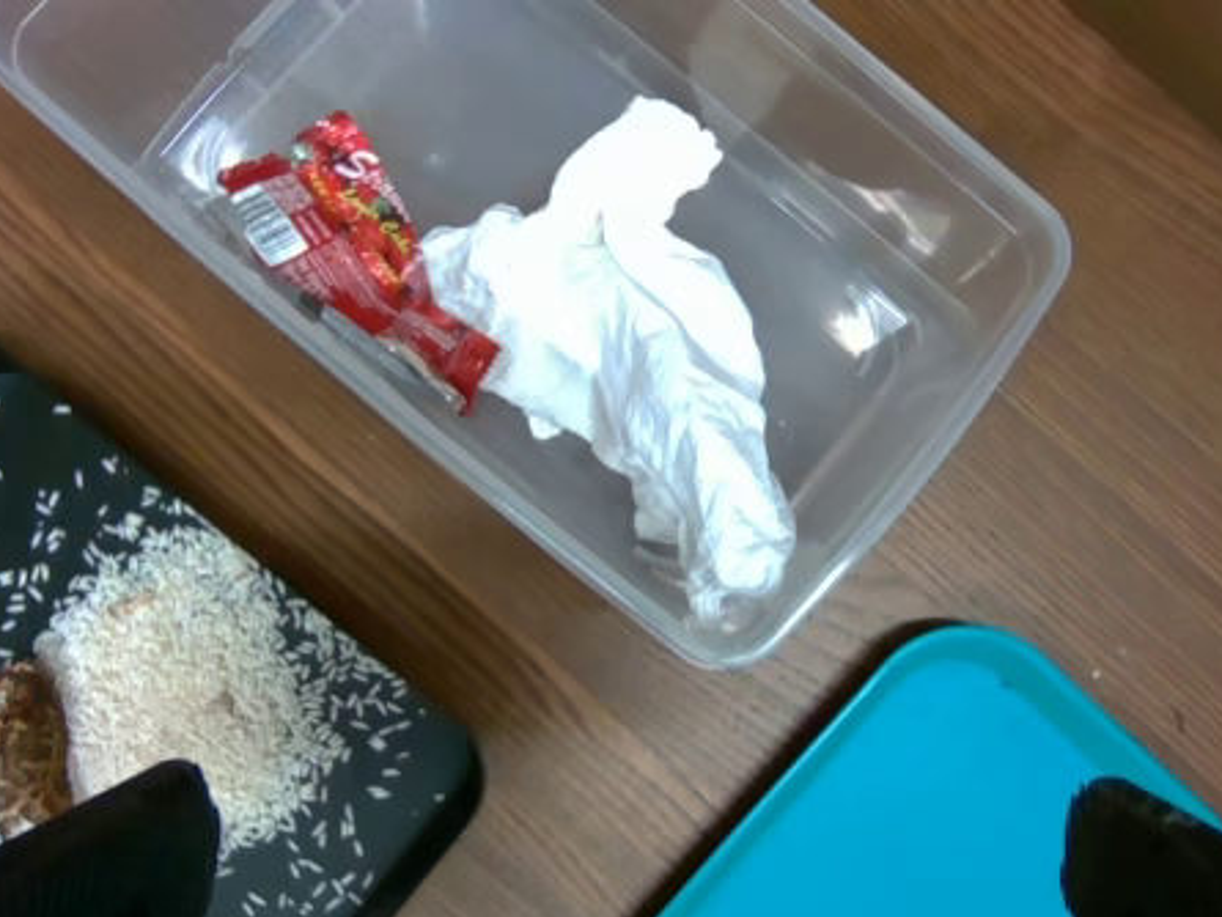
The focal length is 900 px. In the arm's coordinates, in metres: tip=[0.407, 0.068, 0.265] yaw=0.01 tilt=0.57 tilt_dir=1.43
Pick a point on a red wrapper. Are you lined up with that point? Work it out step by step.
Red wrapper: at (317, 201)
Where the gripper would land: (575, 652)
Offset right in the picture: about -0.106 m
Offset up in the picture: about 0.176 m
Picture right, in the arm's axes = (cos(yaw), sin(yaw)) = (cos(0.01), sin(0.01)) = (1.000, 0.010)
Picture up, in the arm's axes = (-sin(yaw), cos(yaw)) = (-0.010, 1.000)
Move = offset right * picture right + offset up * picture up = -0.106 * (1.000, 0.010) + 0.176 * (-0.010, 1.000) = (-0.108, 0.175) m
Target = tip + move = (0.407, 0.068) + (-0.108, 0.175) = (0.299, 0.243) m
Distance to move = sqrt((-0.108)^2 + 0.175^2) = 0.206 m
Lined up (within 0.02 m)? 0.206 >= 0.02, so no
